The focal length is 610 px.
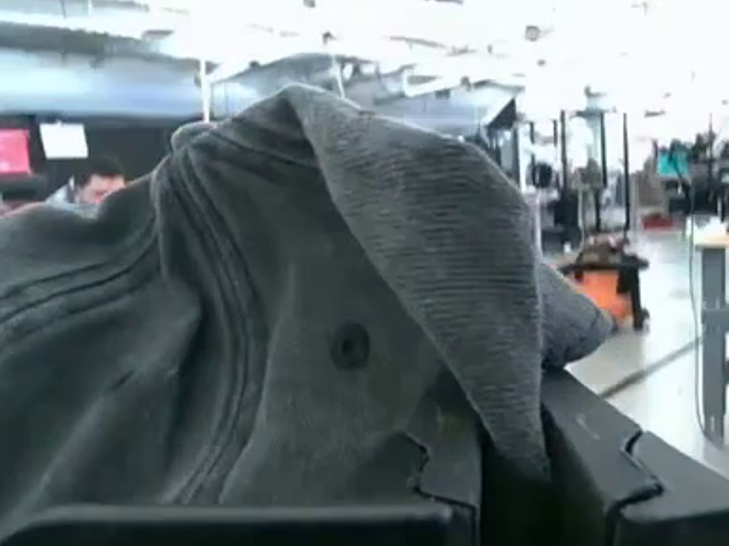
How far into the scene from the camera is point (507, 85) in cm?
495.7

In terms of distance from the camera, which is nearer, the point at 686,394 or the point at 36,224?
the point at 36,224

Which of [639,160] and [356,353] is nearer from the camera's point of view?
[356,353]

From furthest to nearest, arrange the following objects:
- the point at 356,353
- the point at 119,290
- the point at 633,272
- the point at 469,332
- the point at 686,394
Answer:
the point at 633,272
the point at 686,394
the point at 119,290
the point at 356,353
the point at 469,332

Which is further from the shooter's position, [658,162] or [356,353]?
[658,162]

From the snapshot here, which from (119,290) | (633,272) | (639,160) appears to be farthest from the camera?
(639,160)

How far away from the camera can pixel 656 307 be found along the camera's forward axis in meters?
4.561

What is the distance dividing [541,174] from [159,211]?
17.154 feet

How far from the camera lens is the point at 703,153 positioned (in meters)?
4.568

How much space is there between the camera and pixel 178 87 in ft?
14.757

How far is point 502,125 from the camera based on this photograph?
16.490 feet

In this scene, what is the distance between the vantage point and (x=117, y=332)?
0.139 metres

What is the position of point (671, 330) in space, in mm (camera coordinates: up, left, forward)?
(-398, -2126, 4006)

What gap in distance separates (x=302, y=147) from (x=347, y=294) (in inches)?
1.23

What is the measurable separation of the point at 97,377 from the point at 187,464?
0.029 meters

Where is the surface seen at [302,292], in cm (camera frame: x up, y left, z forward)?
(-0.4, 1.2, 12.1)

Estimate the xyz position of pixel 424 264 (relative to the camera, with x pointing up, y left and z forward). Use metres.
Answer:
(0.001, -0.009, 0.093)

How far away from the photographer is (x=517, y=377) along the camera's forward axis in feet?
0.287

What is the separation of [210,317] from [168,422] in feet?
0.075

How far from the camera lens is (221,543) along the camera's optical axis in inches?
1.45

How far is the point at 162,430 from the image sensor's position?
5.10 inches

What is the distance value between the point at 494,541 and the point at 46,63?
4.741 m

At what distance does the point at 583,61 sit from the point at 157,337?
523.1cm
